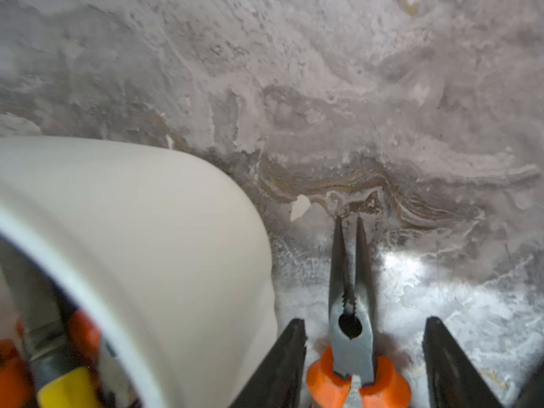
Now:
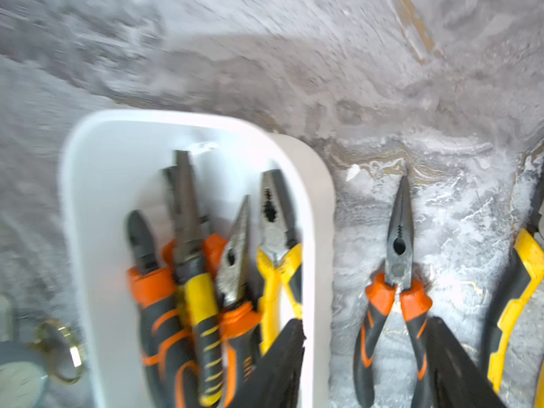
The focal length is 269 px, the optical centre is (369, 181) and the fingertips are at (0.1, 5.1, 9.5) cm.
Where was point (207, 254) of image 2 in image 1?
[78, 337]
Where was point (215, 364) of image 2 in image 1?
out of view
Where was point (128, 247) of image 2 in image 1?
out of view
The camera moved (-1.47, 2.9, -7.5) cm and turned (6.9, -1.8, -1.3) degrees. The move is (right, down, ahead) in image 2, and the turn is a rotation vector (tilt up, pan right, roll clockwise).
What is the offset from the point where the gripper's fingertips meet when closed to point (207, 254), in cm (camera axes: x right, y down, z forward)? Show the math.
In image 1: (78, 337)
Lens distortion: small
With the camera's turn undone = (78, 337) rotated by (-6.9, 1.8, 1.3) degrees = (70, 370)
Shift in x = 70 - 207 = -137 px
Pixels from centre = 70 - 369 = -299 px
Depth = (focal length * move right - pixels from centre * move ahead) / shift = (269 * (-1.47) - (-299) * (-7.5)) / (-137) = (-395.43 - 2242.5) / (-137) = -2637.93 / (-137) = 19.3 cm
Right of the camera ≈ -11.5 cm
Down from the camera ≈ 4.9 cm
From the fingertips = (right, down, depth) - fingertips = (-11.5, 4.9, 19.3) - (0.1, 5.1, 9.5) = (-11.6, -0.2, 9.8) cm
Between the fingers? no
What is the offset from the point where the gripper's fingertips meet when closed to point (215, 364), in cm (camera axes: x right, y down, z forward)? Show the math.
In image 1: out of view, so can't triangulate
Estimated depth ≈ 18.0 cm
Right of the camera ≈ -10.3 cm
Down from the camera ≈ 11.4 cm
From the fingertips = (right, down, depth) - fingertips = (-10.3, 11.4, 18.0) - (0.1, 5.1, 9.5) = (-10.4, 6.3, 8.5) cm
Between the fingers? no
